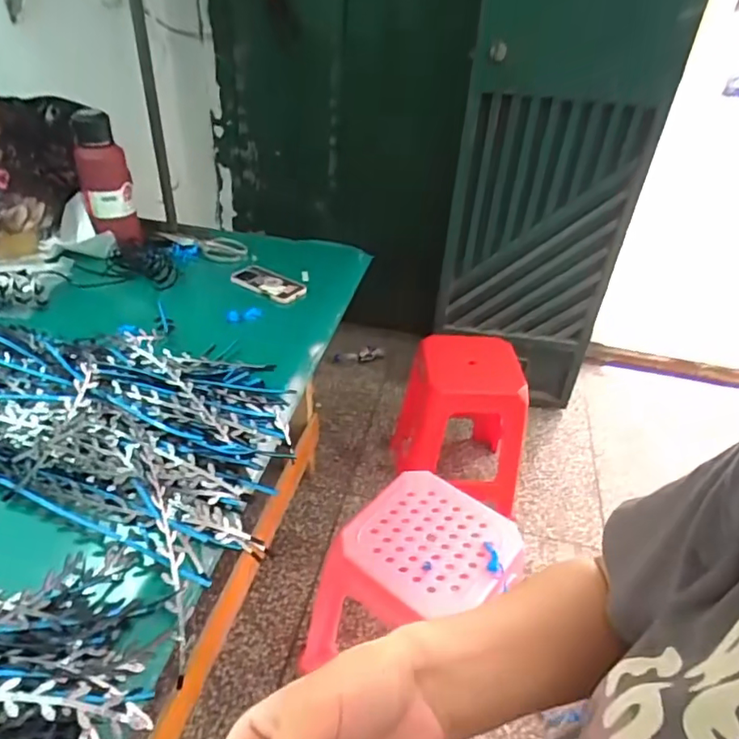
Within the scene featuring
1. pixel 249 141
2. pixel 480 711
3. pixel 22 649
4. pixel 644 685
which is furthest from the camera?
pixel 249 141

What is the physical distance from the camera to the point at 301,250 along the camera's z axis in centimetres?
125.7

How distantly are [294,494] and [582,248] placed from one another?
3.825 ft

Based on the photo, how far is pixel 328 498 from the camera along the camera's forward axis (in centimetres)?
163.9

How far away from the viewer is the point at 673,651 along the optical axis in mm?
258

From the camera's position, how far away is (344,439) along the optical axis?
1.812 metres

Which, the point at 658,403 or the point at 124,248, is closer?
the point at 124,248

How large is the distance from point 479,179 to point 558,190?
10.63 inches

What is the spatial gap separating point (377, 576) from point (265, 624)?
511mm

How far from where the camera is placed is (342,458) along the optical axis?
1.752m

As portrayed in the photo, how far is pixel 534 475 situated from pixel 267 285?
3.578ft

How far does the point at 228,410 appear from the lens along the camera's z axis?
31.50 inches

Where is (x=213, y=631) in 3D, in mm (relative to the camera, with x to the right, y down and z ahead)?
(-364, 610, 1294)

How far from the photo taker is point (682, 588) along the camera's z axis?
262mm

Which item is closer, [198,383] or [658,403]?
[198,383]

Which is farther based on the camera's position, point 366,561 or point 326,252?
point 326,252

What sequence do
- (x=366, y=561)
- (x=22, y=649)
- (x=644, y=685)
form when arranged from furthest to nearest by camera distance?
(x=366, y=561)
(x=22, y=649)
(x=644, y=685)

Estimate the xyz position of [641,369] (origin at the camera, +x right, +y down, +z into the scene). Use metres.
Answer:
(1.101, 0.002, 2.253)

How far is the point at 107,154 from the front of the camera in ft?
3.662

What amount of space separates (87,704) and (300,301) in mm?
821

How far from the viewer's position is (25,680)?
491 mm

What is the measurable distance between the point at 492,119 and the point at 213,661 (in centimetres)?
163.7

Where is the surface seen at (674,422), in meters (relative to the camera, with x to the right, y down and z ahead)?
(1.123, 0.195, 2.049)
